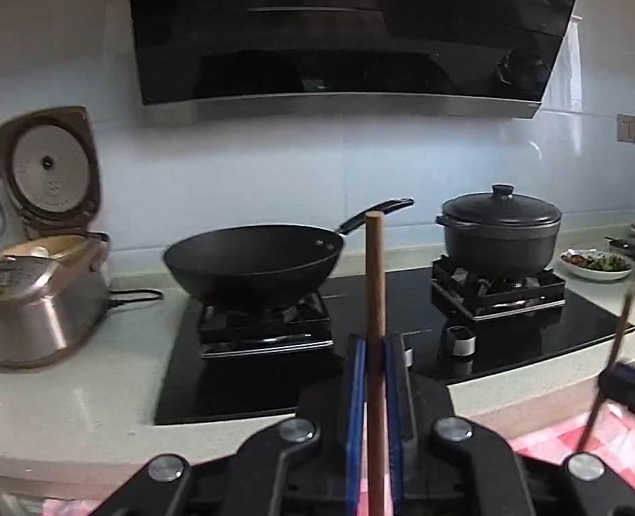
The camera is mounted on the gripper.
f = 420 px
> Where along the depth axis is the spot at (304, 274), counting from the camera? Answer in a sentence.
The photo places the spot at (304, 274) at a depth of 62.2 centimeters.
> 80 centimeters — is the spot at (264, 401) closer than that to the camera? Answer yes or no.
yes
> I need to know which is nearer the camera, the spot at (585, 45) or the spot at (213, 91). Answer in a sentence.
Of the spot at (585, 45) and the spot at (213, 91), the shallower in depth is the spot at (213, 91).
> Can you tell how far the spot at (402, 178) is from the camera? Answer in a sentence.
Relative to the camera, the spot at (402, 178) sits at a depth of 101.1 centimeters.
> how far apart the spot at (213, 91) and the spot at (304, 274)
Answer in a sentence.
As the crow flies, the spot at (213, 91) to the spot at (304, 274) is 42.3 centimeters.
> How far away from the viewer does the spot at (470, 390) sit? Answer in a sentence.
The spot at (470, 390) is at a depth of 53.1 centimeters.
